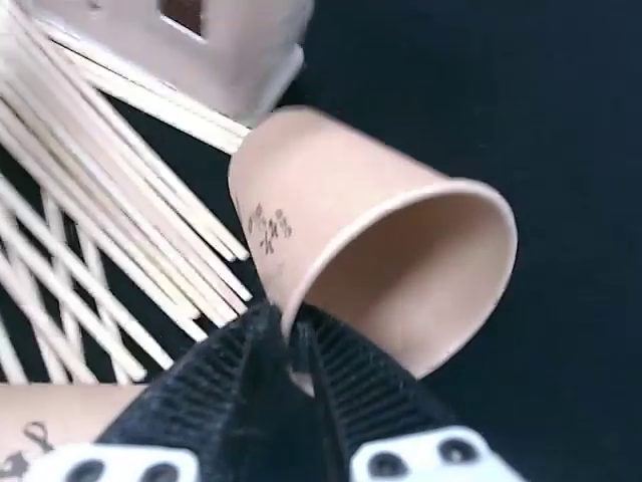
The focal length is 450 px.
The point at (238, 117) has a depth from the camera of 9.1 inches.
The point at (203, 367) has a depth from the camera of 4.0 inches.
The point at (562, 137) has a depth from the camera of 10.6 inches.
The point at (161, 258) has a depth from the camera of 8.2 inches.
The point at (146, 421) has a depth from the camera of 3.4 inches.
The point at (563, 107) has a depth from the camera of 10.8 inches.
